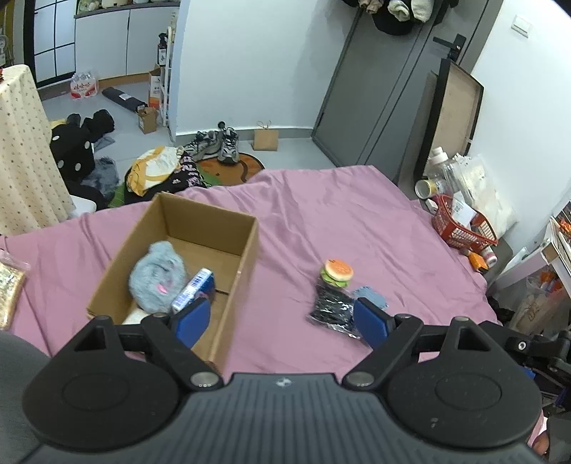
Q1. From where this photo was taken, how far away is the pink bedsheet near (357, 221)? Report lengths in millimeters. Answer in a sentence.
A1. The camera sees the pink bedsheet near (357, 221) at a depth of 546 mm.

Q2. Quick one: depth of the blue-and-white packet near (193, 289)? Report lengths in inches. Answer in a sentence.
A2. In camera coordinates, the blue-and-white packet near (193, 289) has a depth of 11.9 in.

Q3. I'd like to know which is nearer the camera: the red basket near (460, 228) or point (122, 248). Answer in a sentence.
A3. Measured from the camera, the closer of the red basket near (460, 228) and point (122, 248) is point (122, 248).

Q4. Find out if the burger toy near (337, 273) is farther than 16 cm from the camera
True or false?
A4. True

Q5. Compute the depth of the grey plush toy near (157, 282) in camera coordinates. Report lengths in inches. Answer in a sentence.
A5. The estimated depth of the grey plush toy near (157, 282) from the camera is 11.5 in.

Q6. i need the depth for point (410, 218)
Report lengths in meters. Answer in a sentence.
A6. From the viewpoint of this photo, point (410, 218) is 0.591 m away.

